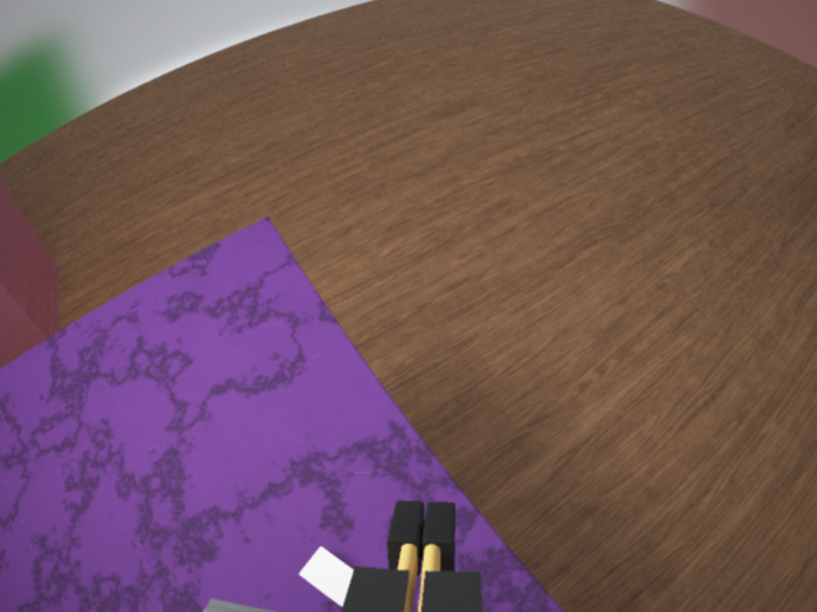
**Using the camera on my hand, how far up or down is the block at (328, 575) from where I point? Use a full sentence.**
Seen from the wrist camera, the block at (328, 575) sits off the gripper axis vertically, at 8.0 in down.

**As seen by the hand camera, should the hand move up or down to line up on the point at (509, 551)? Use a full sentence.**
Per the wrist feed, pointing the jaws at the point at (509, 551) needs a move down.

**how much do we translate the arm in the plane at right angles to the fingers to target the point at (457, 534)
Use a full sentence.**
The alignment correction needed for the point at (457, 534) in the gripper frame is 0.4 in right and 7.2 in down.

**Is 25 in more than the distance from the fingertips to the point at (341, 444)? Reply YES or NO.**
YES

